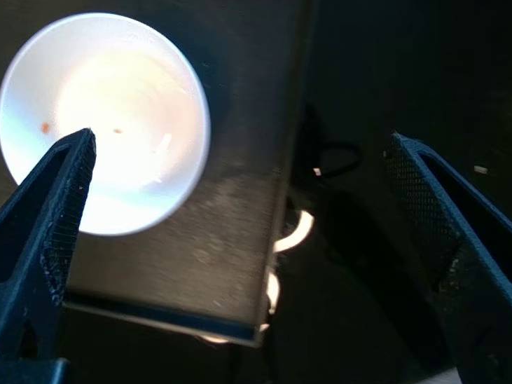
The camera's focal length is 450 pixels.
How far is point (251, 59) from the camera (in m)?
0.282
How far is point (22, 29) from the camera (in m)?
0.305
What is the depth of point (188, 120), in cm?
28.3
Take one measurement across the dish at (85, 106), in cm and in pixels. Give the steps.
Actual size ≈ 12.9 cm
Endpoints: (17, 54), (193, 187)
Apparent size = √((193 − 17)² + (187 − 54)²) = 221 px
